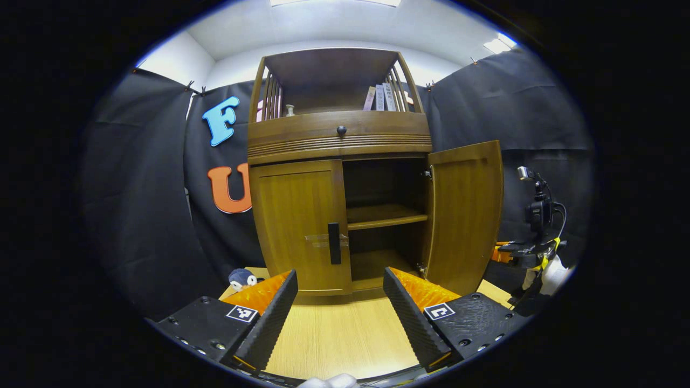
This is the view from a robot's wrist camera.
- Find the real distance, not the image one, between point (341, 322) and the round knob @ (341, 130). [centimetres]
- 64.4 cm
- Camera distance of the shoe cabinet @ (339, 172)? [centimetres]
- 43.7 cm
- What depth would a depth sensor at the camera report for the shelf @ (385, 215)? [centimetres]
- 54.2 cm
